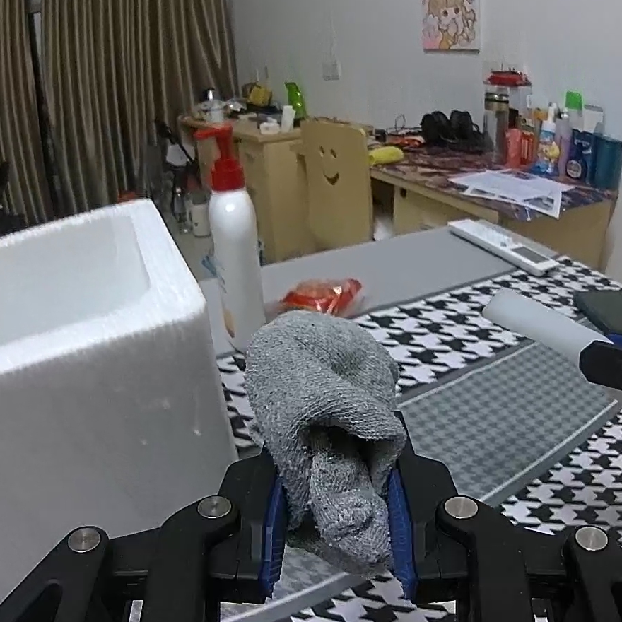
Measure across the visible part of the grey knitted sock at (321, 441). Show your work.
True span ≈ 3.1 cm
Opposite edges: (266, 449), (406, 431)
Span in the image = √((406 − 266)² + (449 − 431)²) = 141 px
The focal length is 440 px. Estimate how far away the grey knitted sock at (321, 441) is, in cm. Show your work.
Depth = focal length × true span / span in the image = 440 × 3.1 / 141 = 9.7 cm
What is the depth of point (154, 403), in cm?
14.9
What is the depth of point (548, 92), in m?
1.117
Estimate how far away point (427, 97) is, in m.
1.584
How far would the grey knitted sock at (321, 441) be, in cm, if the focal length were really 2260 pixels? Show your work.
Depth = focal length × true span / span in the image = 2260 × 3.1 / 141 = 49.7 cm
